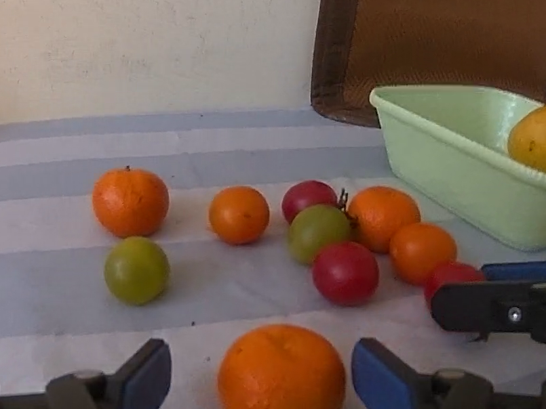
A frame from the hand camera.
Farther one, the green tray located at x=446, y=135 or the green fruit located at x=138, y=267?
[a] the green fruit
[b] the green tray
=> [b]
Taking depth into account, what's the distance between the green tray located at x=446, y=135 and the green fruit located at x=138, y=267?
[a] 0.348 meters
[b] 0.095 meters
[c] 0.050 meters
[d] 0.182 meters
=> [d]
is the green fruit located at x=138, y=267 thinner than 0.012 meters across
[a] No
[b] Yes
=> [a]
